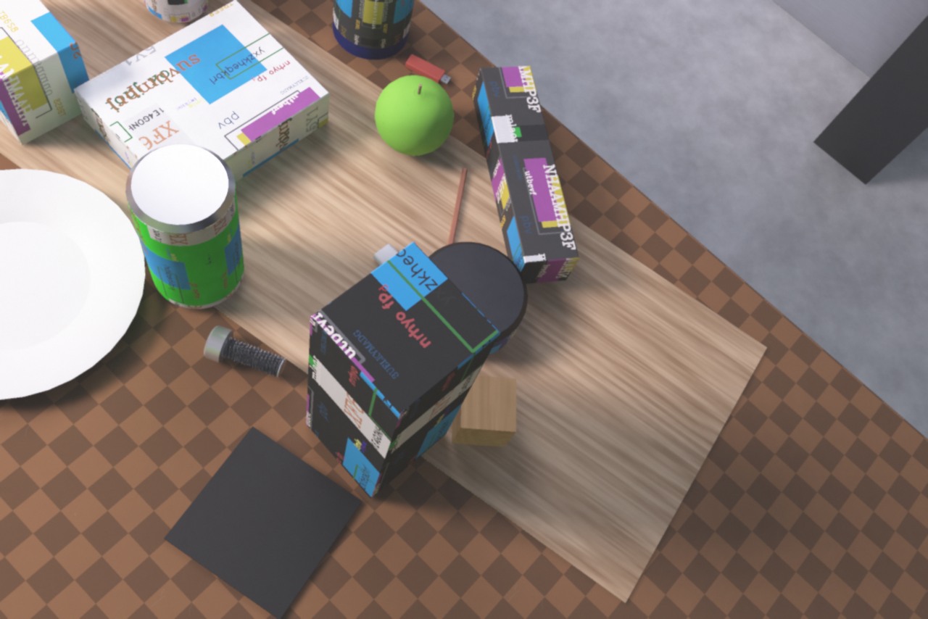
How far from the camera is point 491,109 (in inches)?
28.57

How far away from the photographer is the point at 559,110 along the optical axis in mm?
1680

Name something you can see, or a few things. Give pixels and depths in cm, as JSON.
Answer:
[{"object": "bolt", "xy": [241, 352], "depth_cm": 63.0}, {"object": "box", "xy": [392, 366], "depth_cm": 45.8}]

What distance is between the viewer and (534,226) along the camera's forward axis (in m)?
0.687

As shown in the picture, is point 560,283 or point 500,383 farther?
point 560,283

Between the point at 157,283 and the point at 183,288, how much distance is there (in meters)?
0.028

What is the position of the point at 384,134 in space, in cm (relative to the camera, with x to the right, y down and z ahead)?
(-6.3, -13.9, 71.0)

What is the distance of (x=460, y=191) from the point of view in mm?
730

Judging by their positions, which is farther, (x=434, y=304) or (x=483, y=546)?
(x=483, y=546)

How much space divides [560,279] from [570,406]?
0.345ft

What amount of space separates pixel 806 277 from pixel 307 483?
1253 mm

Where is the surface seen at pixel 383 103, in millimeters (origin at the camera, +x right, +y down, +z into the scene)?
(-63, -162, 701)

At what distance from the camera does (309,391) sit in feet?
1.850

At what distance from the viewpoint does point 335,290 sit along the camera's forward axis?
0.680m

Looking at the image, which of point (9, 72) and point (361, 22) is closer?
point (9, 72)

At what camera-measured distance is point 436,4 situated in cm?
173.5

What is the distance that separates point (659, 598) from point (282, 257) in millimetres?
371

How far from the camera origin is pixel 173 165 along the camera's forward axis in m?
0.562
